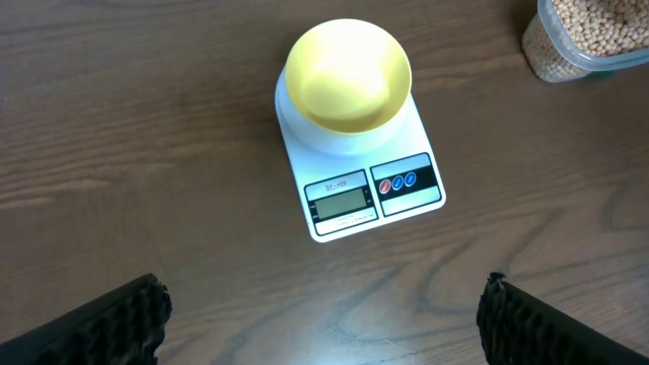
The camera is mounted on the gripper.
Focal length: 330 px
How far am I from the white scale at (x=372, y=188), measured at the fingertips, in mm? A rough figure will do. Tell me briefly.
=> 262 millimetres.
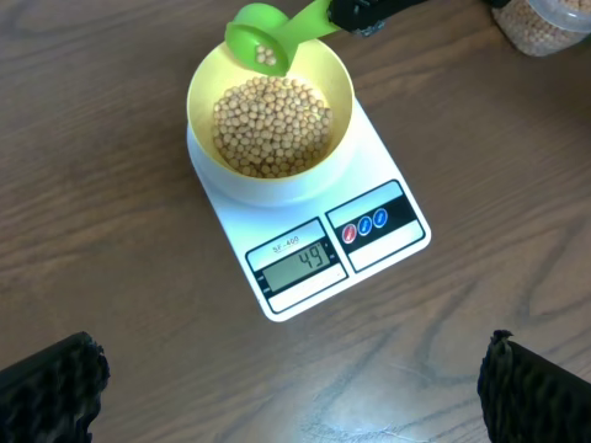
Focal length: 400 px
How far am I from the round pale yellow bowl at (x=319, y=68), measured at the fingertips, in mm? A rough figure will do. Tell me briefly.
=> 264 millimetres.
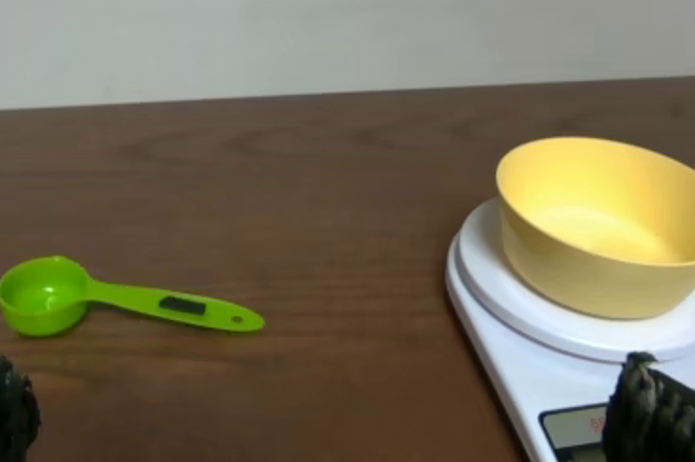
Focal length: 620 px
How far am I from the handle, measured at the fingertips, in mm? A rough figure will do. Tell me briefly.
=> 253 millimetres.
